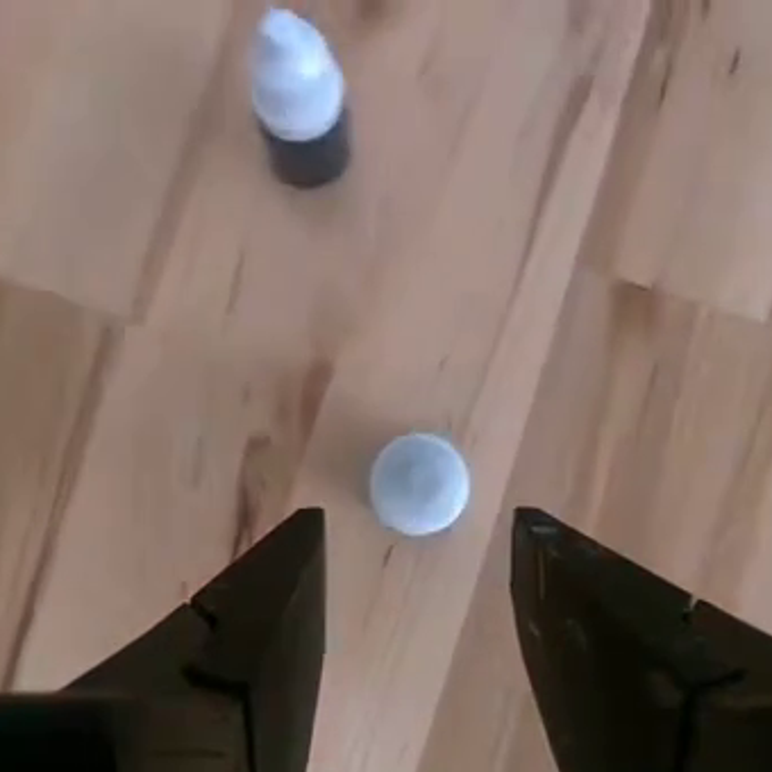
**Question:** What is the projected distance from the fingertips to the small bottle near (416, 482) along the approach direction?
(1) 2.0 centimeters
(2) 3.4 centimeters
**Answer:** 1

